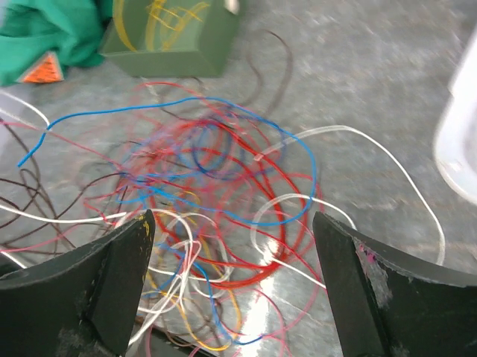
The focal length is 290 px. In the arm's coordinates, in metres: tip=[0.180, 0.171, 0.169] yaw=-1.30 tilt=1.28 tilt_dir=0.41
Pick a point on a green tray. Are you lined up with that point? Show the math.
Green tray: pixel (199, 48)
Where the gripper would land if lowered straight down: (306, 254)
Offset right in the image ≈ -0.092 m
Offset up in the image ≈ 0.245 m
Image right, in the arm's axes = (cos(yaw), sin(yaw)) = (cos(-1.30), sin(-1.30)) = (0.267, -0.964)
Image up, in the arm's axes = (-sin(yaw), cos(yaw)) = (0.964, 0.267)
Move = offset right × image right + offset up × image up = -0.092 × (0.267, -0.964) + 0.245 × (0.964, 0.267) = (0.212, 0.154) m
Goal = tip + move = (0.180, 0.171) + (0.212, 0.154) = (0.392, 0.325) m
Length of the move = √(0.212² + 0.154²) = 0.262 m
Lined up (within 0.02 m)? 0.262 ≥ 0.02, so no
